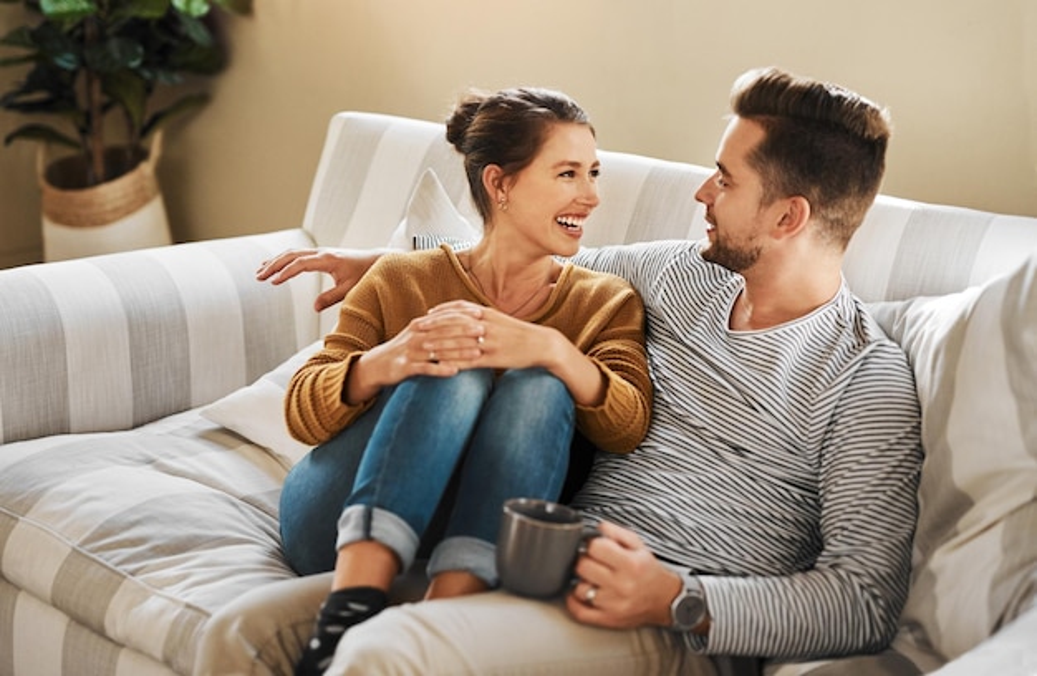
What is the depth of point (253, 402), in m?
2.219
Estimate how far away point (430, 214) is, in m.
2.260
